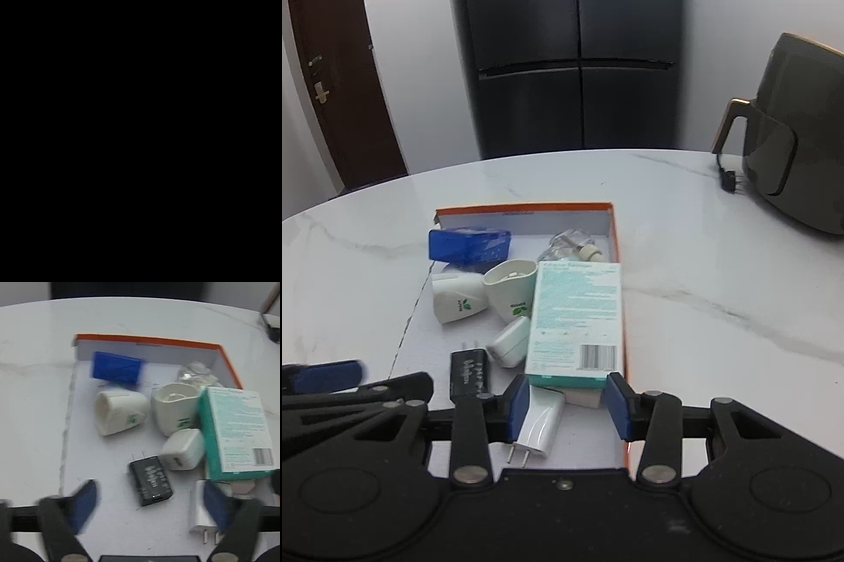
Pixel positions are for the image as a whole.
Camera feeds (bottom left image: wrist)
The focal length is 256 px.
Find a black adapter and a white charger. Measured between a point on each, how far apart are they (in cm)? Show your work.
Black adapter: at (150, 482), depth ≈ 25.5 cm
White charger: at (183, 449), depth ≈ 25.6 cm
Gap in the image plane ≈ 4.6 cm
Depth gap = 25.6 - 25.5 = 0.1 cm
Straight-line distance = sqrt(gap in the image plane^2 + depth gap^2) = sqrt(4.6^2 + 0.1^2) = 4.6 cm
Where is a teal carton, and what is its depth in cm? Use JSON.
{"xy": [235, 433], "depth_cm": 25.3}
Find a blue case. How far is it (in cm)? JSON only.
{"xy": [117, 368], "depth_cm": 28.9}
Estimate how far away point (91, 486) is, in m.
0.13
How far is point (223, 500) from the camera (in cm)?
11.0
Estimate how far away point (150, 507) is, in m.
0.26
